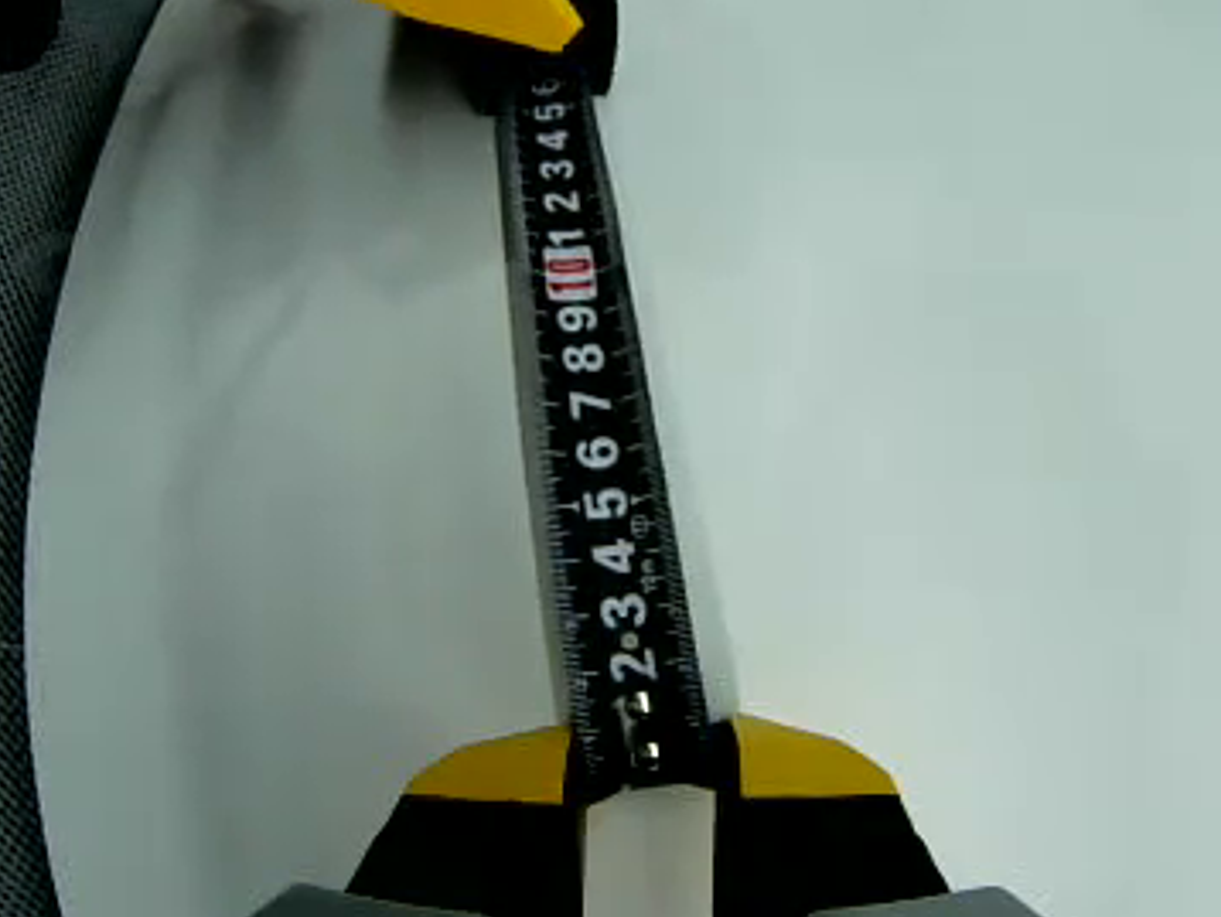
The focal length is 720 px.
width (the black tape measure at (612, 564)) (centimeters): 2.3
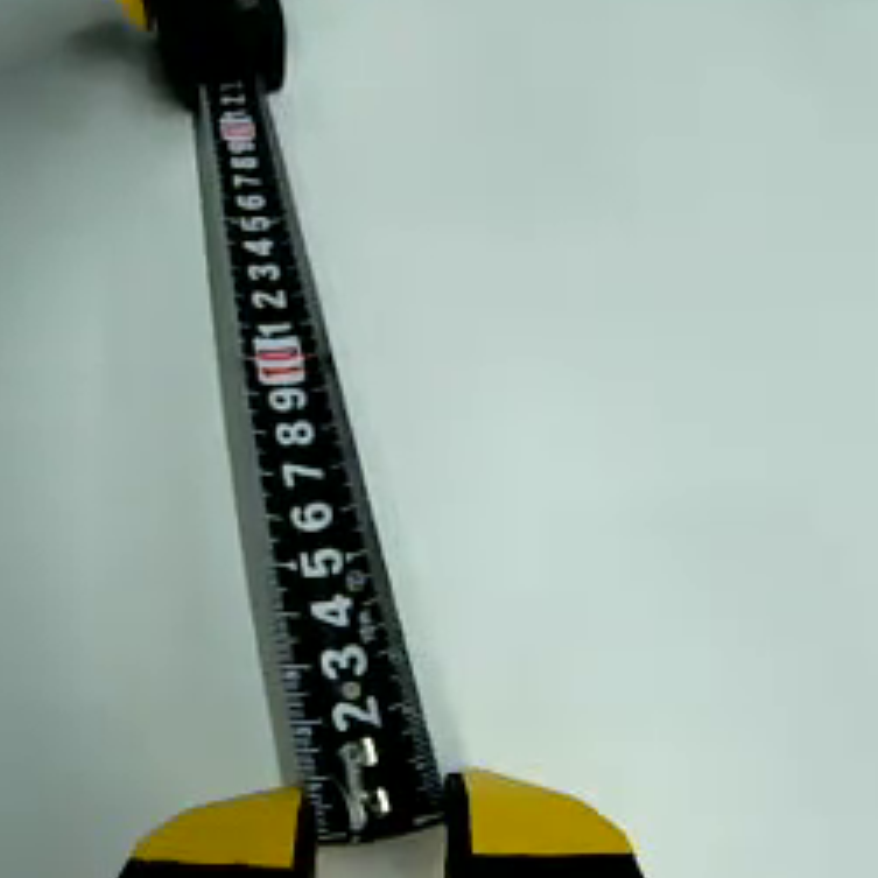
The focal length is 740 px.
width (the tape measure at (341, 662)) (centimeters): 2.6
